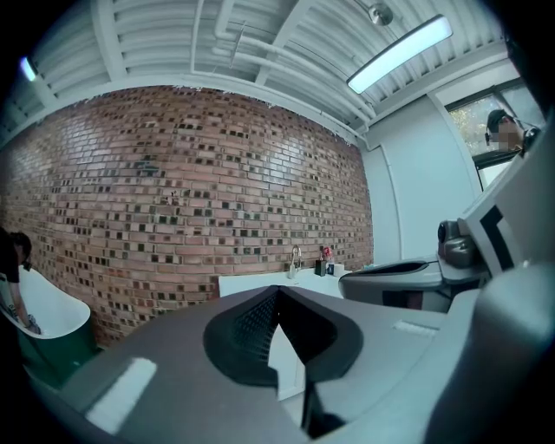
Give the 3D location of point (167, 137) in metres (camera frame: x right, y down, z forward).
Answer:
(-0.810, -0.623, 0.695)

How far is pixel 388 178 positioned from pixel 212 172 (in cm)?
205.2

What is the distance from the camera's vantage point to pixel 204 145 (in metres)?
0.81

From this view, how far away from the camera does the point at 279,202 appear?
39.86 inches

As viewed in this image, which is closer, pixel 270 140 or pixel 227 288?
pixel 227 288

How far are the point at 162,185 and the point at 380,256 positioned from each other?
93.66 inches

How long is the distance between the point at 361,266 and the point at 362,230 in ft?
1.49

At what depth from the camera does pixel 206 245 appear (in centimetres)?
76.0

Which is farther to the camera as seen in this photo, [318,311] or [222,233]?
[222,233]

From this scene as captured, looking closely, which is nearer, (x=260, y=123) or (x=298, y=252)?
(x=298, y=252)

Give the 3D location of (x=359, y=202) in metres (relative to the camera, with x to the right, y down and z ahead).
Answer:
(1.050, -0.245, 1.508)

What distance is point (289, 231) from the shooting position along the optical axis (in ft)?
3.35

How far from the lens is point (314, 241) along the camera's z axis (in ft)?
3.66

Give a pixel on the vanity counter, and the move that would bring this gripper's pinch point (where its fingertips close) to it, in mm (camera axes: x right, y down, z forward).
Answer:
[259,281], offset (-124, 338, 694)

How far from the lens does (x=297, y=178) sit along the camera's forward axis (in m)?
1.12

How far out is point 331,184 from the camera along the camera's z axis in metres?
1.31

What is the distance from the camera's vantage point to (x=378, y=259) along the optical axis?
1479 mm

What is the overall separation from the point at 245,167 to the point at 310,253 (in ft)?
2.87
